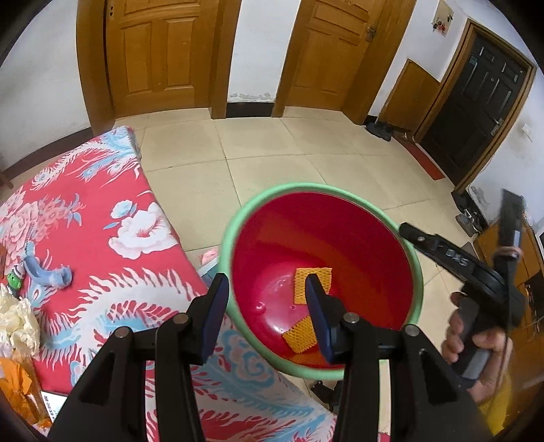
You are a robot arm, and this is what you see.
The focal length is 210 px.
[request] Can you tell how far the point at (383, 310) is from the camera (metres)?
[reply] Close to 0.258 m.
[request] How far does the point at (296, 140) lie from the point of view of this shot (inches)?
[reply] 51.4 in from the camera.
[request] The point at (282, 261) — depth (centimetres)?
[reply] That's 41.2 cm.
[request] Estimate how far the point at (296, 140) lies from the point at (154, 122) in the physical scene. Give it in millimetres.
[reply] Estimated: 1005 mm.
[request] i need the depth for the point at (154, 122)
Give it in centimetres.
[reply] It's 117.5 cm away.
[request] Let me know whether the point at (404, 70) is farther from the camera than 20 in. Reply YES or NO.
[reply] YES
